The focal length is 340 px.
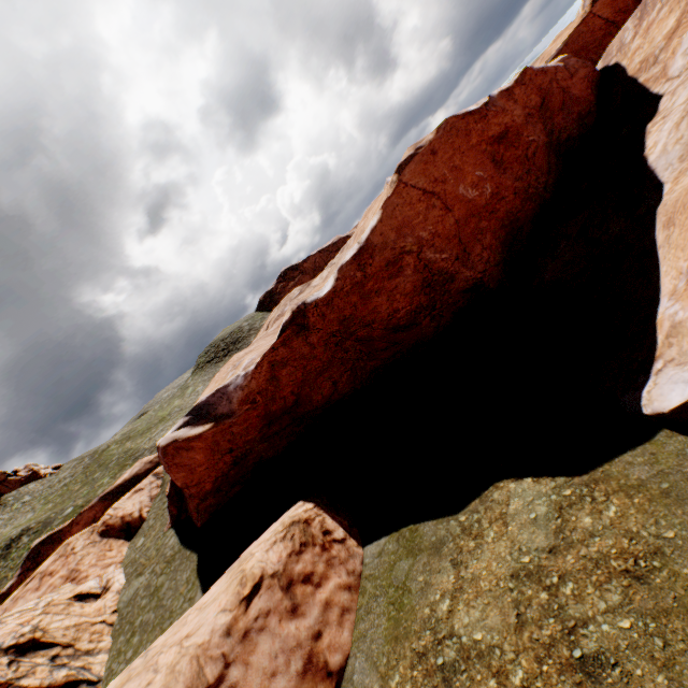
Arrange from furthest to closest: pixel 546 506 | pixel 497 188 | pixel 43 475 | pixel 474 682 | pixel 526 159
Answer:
pixel 43 475 → pixel 526 159 → pixel 497 188 → pixel 546 506 → pixel 474 682

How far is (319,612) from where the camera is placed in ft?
34.8

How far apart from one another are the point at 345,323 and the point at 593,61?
36.1 m

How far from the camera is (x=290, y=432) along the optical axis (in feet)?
69.5

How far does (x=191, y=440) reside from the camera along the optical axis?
733 inches

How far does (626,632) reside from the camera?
6762 millimetres

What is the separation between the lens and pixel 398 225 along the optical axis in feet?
53.8

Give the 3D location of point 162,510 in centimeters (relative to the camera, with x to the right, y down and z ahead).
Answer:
(-1379, 1264, 2619)

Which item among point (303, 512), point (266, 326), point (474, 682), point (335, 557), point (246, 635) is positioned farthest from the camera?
point (266, 326)

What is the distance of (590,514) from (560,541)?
102 cm

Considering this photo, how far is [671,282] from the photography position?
10227 mm

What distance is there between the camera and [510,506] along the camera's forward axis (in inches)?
397

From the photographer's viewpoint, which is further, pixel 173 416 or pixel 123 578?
pixel 173 416

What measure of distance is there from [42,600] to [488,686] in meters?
24.2

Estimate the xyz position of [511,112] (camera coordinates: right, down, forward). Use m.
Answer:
(9.67, -13.40, 19.89)

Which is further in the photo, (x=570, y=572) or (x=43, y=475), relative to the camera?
(x=43, y=475)

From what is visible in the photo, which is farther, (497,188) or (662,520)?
(497,188)

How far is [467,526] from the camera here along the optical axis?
1046 cm

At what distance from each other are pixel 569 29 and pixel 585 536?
4641cm

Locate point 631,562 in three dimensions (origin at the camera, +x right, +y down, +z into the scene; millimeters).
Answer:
(6263, 4765, 7492)

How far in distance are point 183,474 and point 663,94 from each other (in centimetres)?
3186

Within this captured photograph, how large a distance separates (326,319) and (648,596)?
560 inches

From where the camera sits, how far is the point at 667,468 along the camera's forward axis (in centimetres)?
840
